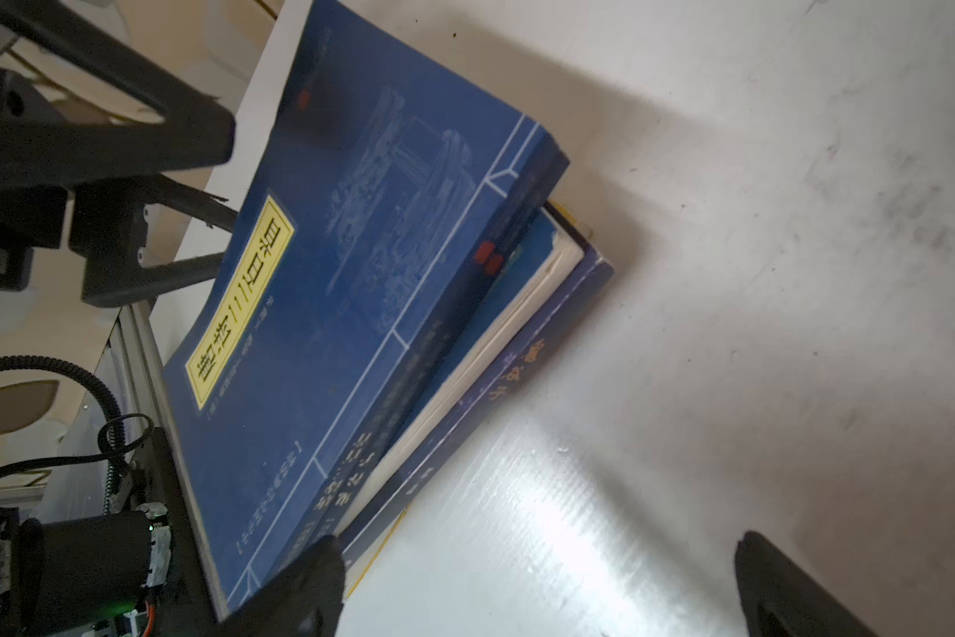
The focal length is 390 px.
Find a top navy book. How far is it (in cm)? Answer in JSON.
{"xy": [408, 174], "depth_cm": 13.2}
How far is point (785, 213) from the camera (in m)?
0.122
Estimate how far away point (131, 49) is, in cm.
11.1
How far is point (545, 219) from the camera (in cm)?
11.7
